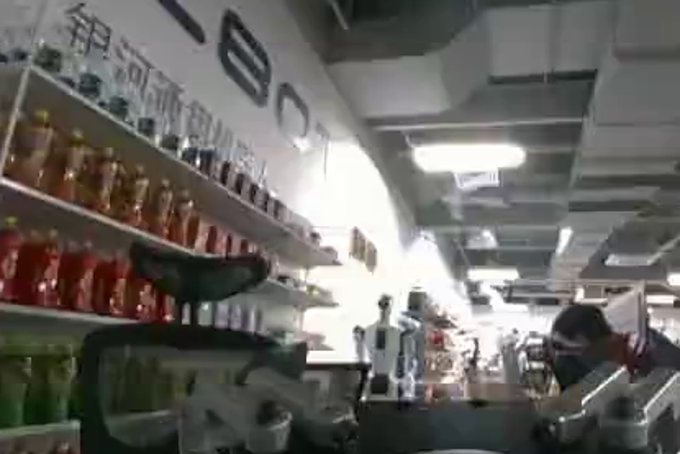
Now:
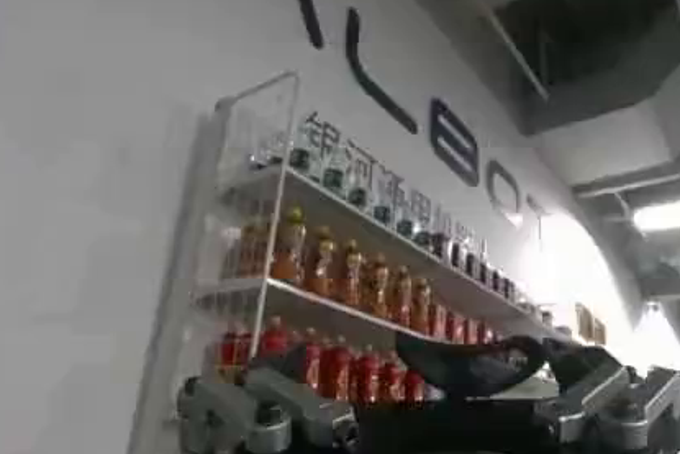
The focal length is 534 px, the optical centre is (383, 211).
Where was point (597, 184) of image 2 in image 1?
[386, 120]
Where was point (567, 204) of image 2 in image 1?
[357, 135]
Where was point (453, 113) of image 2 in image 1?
[247, 29]
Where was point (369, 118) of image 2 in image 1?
[145, 15]
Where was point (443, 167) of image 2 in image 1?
[230, 84]
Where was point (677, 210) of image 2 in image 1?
[450, 155]
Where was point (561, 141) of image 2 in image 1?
[356, 78]
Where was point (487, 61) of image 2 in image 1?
out of view
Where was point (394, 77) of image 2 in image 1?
out of view
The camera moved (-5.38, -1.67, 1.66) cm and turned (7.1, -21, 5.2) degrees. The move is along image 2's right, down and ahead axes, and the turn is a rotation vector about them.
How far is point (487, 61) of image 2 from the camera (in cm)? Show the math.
In image 1: out of view, so can't triangulate
Estimated depth: about 179.1 cm
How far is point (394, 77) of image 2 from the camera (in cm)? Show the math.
In image 1: out of view, so can't triangulate
Estimated depth: about 125.8 cm
